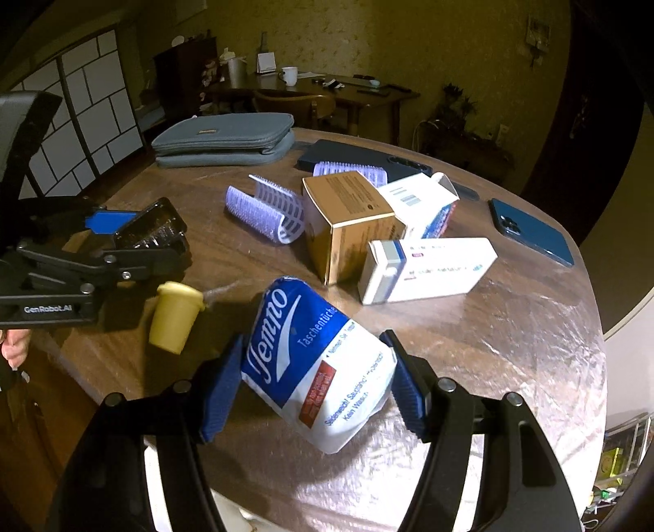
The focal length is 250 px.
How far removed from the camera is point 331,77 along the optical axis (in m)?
1.283

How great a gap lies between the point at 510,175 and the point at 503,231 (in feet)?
4.956

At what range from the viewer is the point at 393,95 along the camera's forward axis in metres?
1.048

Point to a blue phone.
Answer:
(531, 233)

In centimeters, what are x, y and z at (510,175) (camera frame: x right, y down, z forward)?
(124.7, -63.9, 115.1)

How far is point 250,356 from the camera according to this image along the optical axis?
9.8 cm

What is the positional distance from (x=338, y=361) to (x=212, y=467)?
105 mm

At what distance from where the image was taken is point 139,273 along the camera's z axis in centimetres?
11.3

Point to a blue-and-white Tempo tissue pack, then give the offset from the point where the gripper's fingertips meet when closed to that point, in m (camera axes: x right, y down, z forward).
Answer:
[315,368], offset (-0.001, -0.003, -0.043)

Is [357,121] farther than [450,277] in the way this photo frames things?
Yes

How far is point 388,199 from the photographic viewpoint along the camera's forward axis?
6.81 inches

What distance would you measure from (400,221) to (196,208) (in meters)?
0.201

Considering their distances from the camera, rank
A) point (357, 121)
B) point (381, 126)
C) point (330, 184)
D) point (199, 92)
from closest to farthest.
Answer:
point (330, 184) < point (357, 121) < point (381, 126) < point (199, 92)

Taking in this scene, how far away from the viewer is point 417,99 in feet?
4.011

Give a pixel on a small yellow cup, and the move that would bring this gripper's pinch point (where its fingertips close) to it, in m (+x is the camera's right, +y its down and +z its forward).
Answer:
(174, 315), offset (-0.088, -0.012, 0.009)

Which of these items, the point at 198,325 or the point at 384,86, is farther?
the point at 384,86

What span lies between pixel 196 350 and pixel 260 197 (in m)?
0.130

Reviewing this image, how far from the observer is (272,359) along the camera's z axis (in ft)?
0.303

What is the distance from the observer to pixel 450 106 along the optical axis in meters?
1.097

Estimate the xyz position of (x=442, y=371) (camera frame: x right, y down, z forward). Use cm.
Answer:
(8.3, 6.2, 14.1)
